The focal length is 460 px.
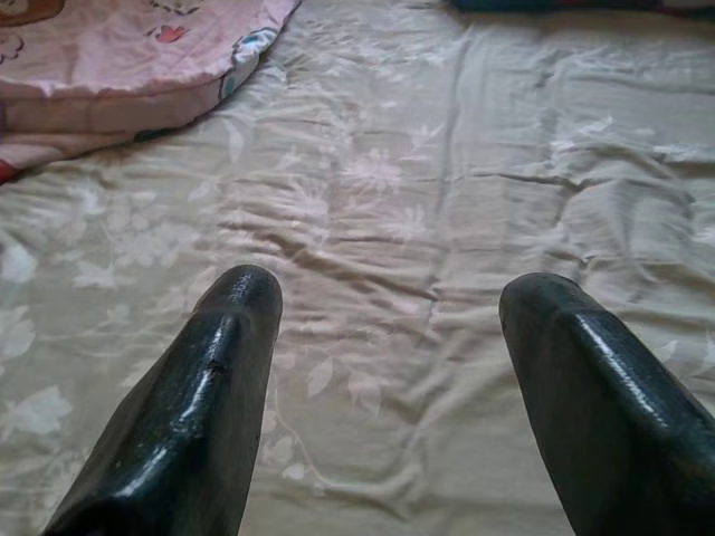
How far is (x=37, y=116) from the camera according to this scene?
60.2 centimetres

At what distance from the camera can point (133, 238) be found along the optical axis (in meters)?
0.518

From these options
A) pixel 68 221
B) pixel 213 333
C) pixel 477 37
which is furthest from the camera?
pixel 477 37

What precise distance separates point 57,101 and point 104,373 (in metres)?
0.406

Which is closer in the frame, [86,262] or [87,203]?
[86,262]

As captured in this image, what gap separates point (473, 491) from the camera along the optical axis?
33.5 cm

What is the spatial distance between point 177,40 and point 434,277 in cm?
66.5

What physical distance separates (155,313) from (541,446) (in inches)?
17.14

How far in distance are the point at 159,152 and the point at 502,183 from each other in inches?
18.36

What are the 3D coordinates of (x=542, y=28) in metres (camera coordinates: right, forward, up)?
(0.355, 0.842, 0.455)

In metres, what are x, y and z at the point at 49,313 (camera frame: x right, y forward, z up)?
(-0.308, 0.451, -0.046)

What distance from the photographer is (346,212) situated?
0.543 meters

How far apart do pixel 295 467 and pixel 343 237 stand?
25.5 centimetres

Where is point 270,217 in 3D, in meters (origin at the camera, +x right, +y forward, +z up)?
(-0.102, 0.540, 0.061)

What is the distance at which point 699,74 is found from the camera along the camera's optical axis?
71.8 cm

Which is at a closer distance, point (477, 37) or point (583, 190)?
point (583, 190)

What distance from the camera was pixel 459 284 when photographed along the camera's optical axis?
46.5 cm

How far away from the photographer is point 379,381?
15.61 inches

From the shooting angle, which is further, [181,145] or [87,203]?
[181,145]

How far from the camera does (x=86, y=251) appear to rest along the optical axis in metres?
0.505

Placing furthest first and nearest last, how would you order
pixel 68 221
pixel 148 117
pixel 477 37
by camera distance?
pixel 477 37 → pixel 148 117 → pixel 68 221

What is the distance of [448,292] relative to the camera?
1.506ft
